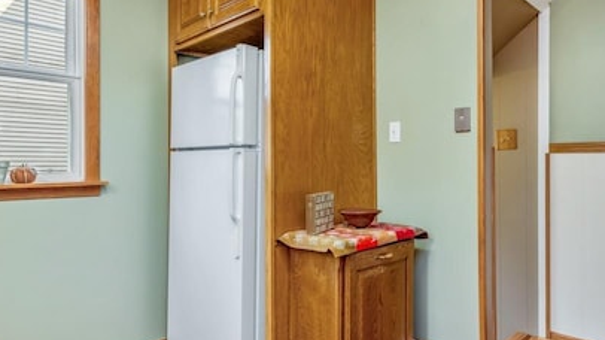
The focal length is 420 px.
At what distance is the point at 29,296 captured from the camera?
2187mm

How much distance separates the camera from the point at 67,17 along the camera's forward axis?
8.11ft

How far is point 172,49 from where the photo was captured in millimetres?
2729

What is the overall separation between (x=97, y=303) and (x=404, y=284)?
5.72 ft

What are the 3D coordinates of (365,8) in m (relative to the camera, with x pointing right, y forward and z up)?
(0.37, 2.44, 0.91)

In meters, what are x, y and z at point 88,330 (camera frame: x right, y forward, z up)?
(-1.21, 2.36, -0.92)

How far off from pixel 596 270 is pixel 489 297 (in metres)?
1.09

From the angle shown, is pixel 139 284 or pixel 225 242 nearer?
pixel 225 242

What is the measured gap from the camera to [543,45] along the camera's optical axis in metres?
2.76

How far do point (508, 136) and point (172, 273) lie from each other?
2.39 metres

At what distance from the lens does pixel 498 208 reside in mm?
2662

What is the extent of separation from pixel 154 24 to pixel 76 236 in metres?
1.35

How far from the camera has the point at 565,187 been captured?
2.64 metres

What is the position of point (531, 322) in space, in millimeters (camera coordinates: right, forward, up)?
(1580, 2703, -1054)

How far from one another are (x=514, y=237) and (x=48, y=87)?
2.95 meters

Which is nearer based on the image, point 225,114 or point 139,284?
point 225,114

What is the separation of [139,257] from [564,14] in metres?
3.12

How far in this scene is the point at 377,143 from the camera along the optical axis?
8.04 feet

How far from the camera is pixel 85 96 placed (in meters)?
2.44

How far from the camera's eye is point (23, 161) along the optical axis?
231 centimetres

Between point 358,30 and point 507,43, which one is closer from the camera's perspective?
point 358,30
